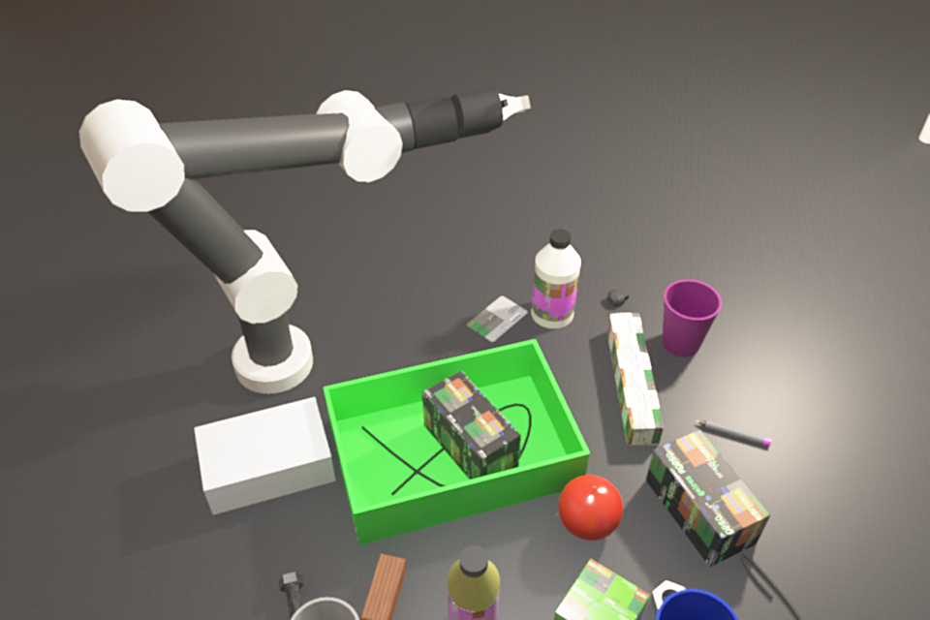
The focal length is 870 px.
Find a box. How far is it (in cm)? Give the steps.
Position in the image: (263, 455)
Edges: (200, 472), (326, 438)
Size in the image = √((326 - 200)² + (472 - 438)²) = 131 px
Physical size ≈ 16.0 cm
Distance = focal length · physical size / size in the image = 870 · 16.0 / 131 = 106.3 cm
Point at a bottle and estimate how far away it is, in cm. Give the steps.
Position in the image: (473, 586)
Edges: (448, 582), (499, 582)
Size in the image = 499 - 448 = 51 px
Physical size ≈ 5.4 cm
Distance = focal length · physical size / size in the image = 870 · 5.4 / 51 = 92.1 cm
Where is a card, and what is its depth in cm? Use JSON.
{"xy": [497, 319], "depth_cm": 135.0}
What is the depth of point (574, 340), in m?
1.321
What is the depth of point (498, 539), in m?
1.088
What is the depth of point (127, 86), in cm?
181.7
